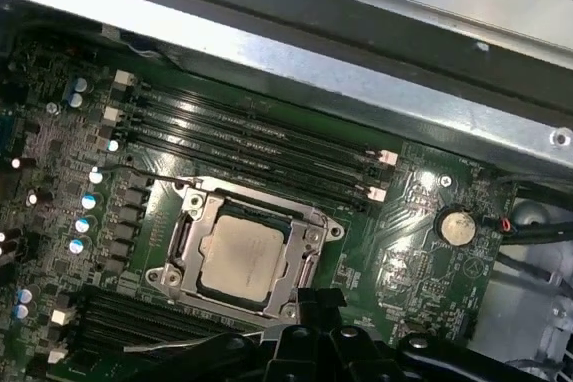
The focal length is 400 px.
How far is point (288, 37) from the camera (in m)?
0.080
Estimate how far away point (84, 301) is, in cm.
22.7
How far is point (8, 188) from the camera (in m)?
0.225
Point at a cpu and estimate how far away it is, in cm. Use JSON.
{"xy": [242, 254], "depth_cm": 22.6}
